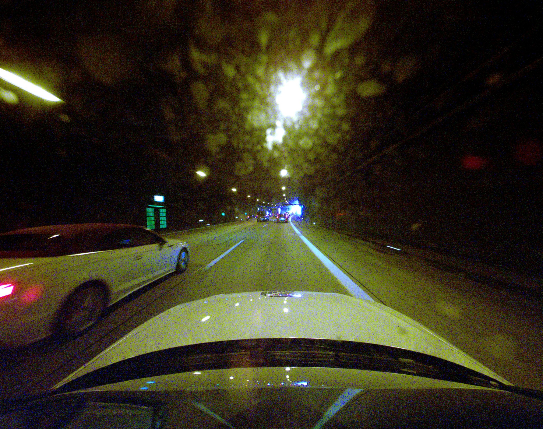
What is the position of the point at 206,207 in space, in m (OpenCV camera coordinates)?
(-9.52, -1.02, 30.29)

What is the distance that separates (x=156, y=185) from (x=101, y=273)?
17560 mm

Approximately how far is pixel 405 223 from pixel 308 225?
1676 centimetres

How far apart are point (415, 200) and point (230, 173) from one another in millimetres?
13861

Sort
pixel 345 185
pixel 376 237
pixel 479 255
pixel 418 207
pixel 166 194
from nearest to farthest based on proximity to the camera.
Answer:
pixel 479 255 < pixel 418 207 < pixel 376 237 < pixel 345 185 < pixel 166 194

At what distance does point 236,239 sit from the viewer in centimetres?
1246

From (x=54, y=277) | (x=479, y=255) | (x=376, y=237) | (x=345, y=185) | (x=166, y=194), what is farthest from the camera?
(x=166, y=194)

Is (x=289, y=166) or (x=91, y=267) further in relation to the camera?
(x=289, y=166)

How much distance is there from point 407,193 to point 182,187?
2097cm

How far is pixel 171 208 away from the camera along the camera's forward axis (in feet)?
68.5

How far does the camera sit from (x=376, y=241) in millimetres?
9397

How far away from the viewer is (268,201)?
63.1 m

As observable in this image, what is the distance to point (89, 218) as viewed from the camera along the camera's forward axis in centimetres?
1199

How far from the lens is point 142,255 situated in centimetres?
388

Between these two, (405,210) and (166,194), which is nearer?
(405,210)

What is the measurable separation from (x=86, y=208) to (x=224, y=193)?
2110cm

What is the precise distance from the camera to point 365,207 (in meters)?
12.3

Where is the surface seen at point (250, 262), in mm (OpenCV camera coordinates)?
(-663, 1507, 6577)

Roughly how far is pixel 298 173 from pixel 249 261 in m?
14.1

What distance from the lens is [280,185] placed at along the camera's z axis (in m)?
26.3

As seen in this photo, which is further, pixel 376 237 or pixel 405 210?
pixel 376 237

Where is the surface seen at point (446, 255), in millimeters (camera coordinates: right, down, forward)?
(5250, 1217, 6084)

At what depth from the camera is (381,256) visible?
6891mm
